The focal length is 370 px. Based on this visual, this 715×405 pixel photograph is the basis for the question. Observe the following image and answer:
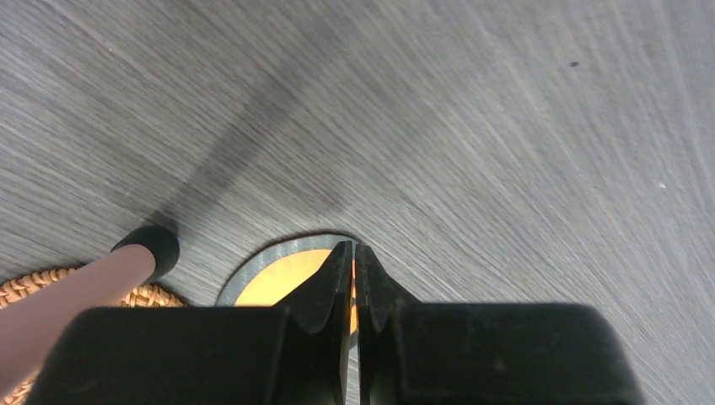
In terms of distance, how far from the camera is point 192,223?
5.82 inches

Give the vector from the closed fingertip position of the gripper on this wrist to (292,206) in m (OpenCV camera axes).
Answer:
(-0.025, -0.017, 0.009)

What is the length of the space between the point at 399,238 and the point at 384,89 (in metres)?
0.073

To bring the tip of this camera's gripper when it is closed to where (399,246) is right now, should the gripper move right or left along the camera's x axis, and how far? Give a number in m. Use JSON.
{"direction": "right", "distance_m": 0.024}

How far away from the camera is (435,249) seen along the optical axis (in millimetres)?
192

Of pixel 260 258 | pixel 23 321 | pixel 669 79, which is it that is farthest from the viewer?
pixel 669 79

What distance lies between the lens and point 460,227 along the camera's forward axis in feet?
0.627

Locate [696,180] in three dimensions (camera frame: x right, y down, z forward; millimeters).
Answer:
(220, -14, 233)

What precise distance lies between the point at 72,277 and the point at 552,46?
0.195 meters

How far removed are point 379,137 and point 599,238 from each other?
0.555 ft

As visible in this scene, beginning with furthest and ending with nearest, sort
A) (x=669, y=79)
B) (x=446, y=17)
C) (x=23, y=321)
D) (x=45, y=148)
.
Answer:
(x=669, y=79)
(x=446, y=17)
(x=45, y=148)
(x=23, y=321)

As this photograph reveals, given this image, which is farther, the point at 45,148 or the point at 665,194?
the point at 665,194

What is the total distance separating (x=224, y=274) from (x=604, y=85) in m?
0.204

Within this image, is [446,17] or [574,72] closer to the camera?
[446,17]

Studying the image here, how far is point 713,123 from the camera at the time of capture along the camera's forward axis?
214 mm

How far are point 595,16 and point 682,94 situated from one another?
0.271ft

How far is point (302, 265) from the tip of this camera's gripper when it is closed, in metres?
0.032

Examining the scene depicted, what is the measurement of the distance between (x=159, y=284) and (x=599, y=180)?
0.769ft

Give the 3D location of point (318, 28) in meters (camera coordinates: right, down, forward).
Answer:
(-0.014, -0.063, 0.131)

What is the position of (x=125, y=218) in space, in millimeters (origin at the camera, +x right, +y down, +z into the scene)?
(-89, 6, 139)

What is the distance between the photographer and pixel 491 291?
0.221m

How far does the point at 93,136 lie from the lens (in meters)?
0.124

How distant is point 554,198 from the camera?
0.663ft

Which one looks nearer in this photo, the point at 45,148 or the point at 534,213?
the point at 45,148

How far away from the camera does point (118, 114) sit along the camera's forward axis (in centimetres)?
12.4

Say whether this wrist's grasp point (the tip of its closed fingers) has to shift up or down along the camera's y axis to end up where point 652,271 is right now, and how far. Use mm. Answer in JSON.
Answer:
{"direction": "down", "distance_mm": 32}

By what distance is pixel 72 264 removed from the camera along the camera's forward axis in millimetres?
141
